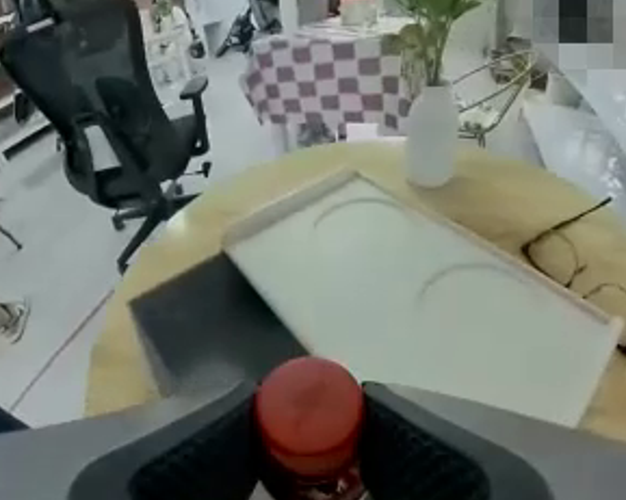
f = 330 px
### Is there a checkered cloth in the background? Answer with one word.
Yes

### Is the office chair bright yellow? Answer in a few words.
No, it is black.

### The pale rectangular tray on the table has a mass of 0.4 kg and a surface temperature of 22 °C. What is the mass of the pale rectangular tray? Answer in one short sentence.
The tray has a mass of 0.4 kg.

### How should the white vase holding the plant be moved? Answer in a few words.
Keep it upright and grip gently.

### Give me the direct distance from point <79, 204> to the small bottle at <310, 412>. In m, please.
2.400 meters.

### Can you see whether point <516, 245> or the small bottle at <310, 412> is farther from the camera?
Point <516, 245>.

